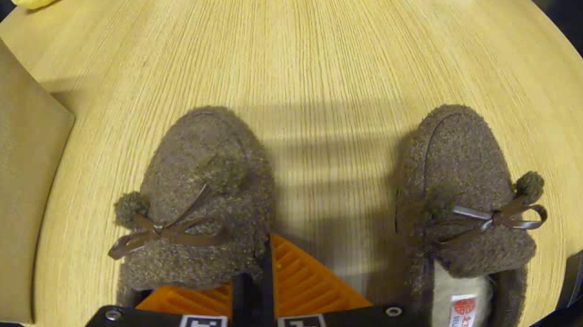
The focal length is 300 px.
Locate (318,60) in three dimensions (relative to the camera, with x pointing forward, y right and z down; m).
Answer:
(0.278, 0.029, -0.115)

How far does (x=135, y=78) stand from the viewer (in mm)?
273

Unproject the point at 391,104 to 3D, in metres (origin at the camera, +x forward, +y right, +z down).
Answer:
(0.252, 0.091, -0.058)

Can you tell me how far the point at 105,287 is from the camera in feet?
0.59

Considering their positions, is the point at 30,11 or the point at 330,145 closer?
the point at 330,145

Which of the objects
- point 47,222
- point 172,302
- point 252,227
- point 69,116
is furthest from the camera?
point 69,116

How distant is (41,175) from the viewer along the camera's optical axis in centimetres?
19.9

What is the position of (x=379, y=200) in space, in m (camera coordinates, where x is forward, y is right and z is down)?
(0.213, 0.065, 0.033)

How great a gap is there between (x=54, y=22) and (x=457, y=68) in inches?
24.85

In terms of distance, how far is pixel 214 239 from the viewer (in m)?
0.12

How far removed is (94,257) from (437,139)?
263 mm

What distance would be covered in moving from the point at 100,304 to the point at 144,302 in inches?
5.95

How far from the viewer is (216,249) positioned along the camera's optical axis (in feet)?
0.38

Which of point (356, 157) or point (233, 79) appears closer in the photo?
point (356, 157)

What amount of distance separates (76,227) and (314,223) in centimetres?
19.4

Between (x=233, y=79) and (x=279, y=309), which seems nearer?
(x=279, y=309)

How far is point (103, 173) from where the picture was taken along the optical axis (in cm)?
22.4

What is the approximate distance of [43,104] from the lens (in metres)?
0.20

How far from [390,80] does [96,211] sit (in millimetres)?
296

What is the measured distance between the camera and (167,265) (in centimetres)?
10.5

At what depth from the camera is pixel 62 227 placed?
19.9 centimetres

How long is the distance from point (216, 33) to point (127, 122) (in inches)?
6.16

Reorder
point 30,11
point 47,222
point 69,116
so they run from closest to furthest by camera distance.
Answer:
point 47,222 < point 69,116 < point 30,11
